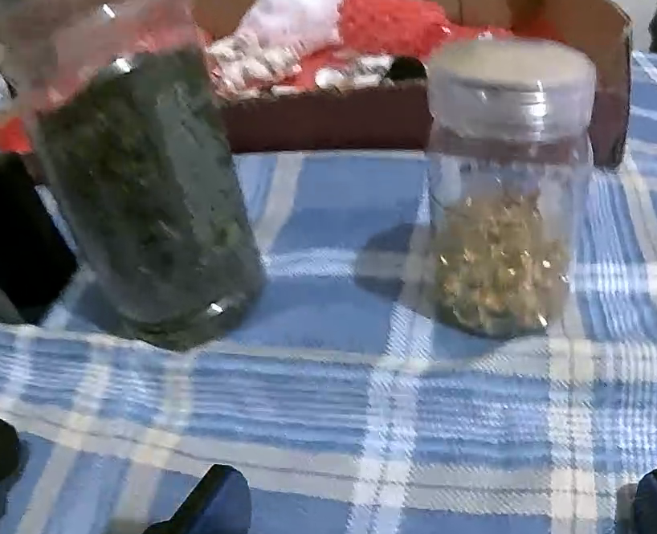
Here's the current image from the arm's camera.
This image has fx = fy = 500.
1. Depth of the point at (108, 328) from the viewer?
roughly 16.7 cm
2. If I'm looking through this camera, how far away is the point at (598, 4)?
roughly 19.0 cm
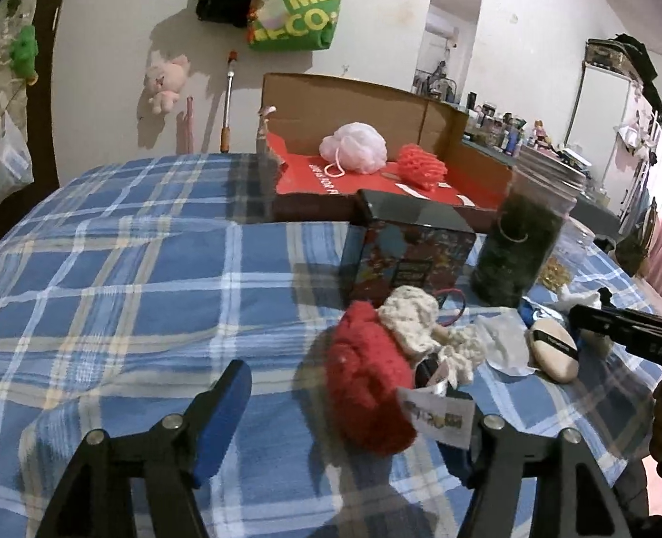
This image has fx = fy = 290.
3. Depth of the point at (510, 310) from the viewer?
roughly 19.9 cm
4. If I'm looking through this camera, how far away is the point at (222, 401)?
roughly 8.0 cm
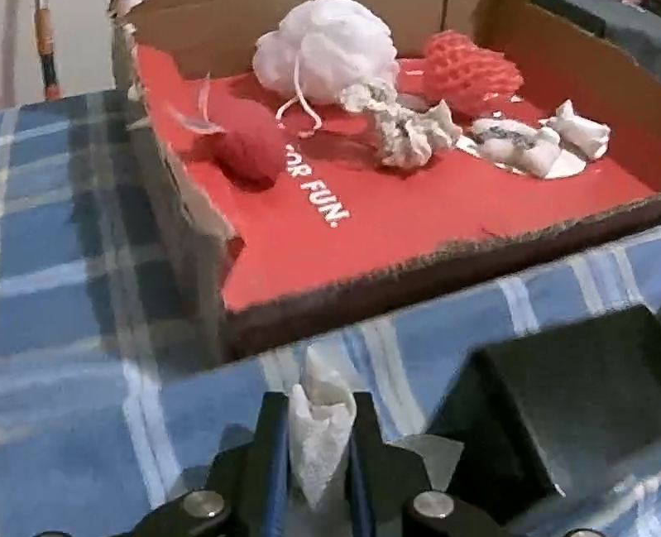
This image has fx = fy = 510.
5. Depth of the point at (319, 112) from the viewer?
roughly 32.5 cm
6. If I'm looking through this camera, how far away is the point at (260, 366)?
roughly 16.7 cm
